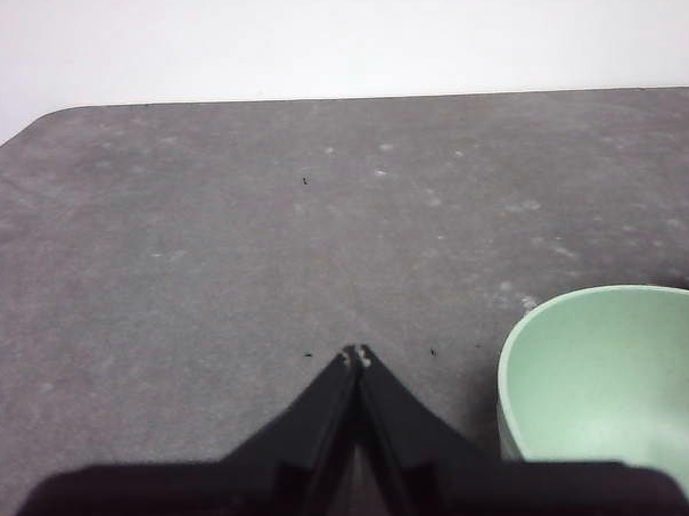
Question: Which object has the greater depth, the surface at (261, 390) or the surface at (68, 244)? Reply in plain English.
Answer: The surface at (68, 244) is more distant.

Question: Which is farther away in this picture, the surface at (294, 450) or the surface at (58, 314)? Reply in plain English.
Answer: My answer is the surface at (58, 314).

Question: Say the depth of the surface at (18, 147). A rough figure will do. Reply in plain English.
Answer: Looks like 62 cm.

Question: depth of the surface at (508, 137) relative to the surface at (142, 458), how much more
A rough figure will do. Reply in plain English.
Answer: Something like 37 cm.

